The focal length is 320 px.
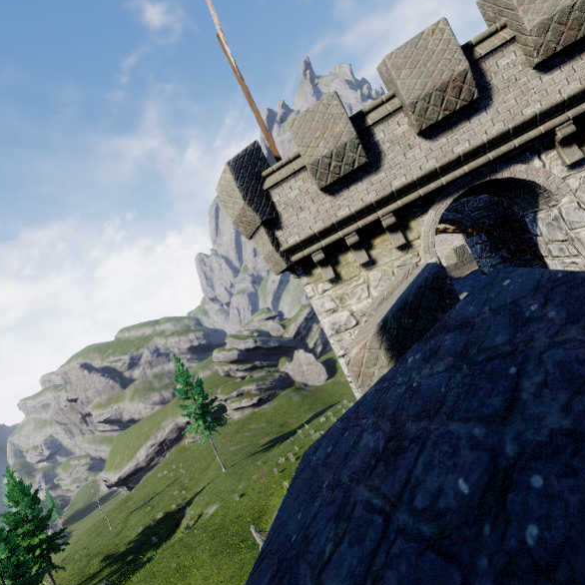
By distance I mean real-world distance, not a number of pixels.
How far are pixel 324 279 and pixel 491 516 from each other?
8388 millimetres

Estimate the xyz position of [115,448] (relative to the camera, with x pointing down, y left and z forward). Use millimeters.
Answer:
(32966, 37482, 67714)

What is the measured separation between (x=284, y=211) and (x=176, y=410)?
69897 mm

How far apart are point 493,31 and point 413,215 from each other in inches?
161

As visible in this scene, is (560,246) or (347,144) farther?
(560,246)

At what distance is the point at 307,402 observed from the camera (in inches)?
2348

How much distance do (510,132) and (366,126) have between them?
312 centimetres

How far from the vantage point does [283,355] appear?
249ft

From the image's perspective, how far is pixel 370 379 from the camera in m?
3.19

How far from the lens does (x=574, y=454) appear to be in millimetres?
408

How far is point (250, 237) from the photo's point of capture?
9.40 metres

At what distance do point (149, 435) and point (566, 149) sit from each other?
244 feet

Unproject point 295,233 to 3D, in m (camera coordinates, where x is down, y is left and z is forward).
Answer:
(-1.61, -0.09, 8.58)

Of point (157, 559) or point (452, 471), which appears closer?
point (452, 471)

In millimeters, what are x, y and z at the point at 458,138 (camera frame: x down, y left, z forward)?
(-3527, -3792, 7274)

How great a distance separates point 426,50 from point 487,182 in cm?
328

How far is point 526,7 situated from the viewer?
20.6 ft

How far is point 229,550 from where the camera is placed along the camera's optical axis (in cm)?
2199

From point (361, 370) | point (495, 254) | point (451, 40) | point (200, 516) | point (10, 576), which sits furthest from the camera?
point (200, 516)

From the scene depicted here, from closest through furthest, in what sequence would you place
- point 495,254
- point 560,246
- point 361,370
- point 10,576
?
point 361,370, point 560,246, point 495,254, point 10,576

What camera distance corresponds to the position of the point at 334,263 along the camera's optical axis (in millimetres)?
8839

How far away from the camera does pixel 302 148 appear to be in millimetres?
7796

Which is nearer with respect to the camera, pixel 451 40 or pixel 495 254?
pixel 451 40
